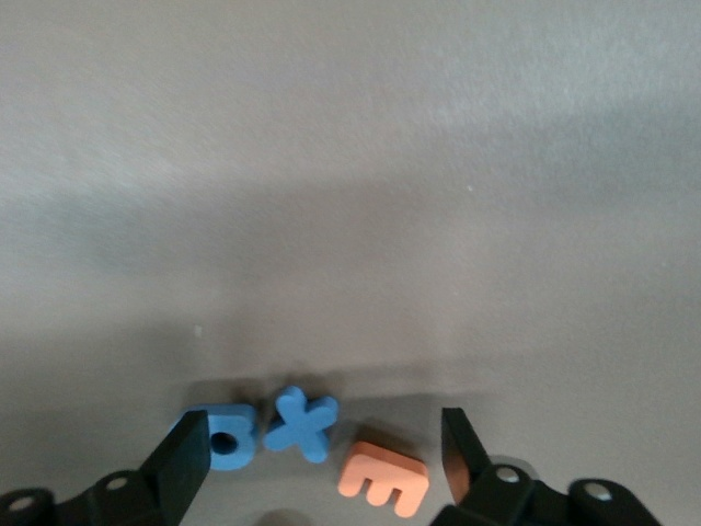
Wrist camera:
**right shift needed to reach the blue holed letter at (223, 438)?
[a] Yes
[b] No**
[b] No

